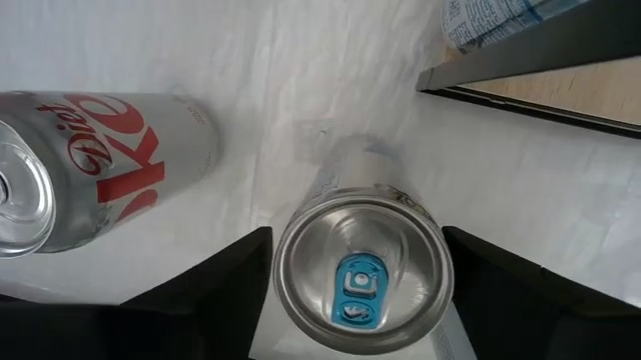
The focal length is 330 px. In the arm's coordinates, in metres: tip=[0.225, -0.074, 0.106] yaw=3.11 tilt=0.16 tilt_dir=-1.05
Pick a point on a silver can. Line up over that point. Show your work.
Silver can: pixel (103, 151)
Spot straight below the gripper: (353, 239)
Gap right in the picture ≈ -0.096 m
Gap up in the picture ≈ 0.028 m
Picture right, in the arm's axes = (cos(yaw), sin(yaw)) = (cos(3.11), sin(3.11)) = (-1.000, 0.032)
Picture up, in the arm's axes = (-sin(yaw), cos(yaw)) = (-0.032, -1.000)
Move = gap right × picture right + gap up × picture up = -0.096 × (-1.000, 0.032) + 0.028 × (-0.032, -1.000) = (0.095, -0.031) m
New position = tip + move = (0.225, -0.074) + (0.095, -0.031) = (0.320, -0.105) m
Length of the move = √(0.095² + (-0.031)²) = 0.100 m
Lined up before moving (within 0.02 m)? 0.100 ≥ 0.02, so no
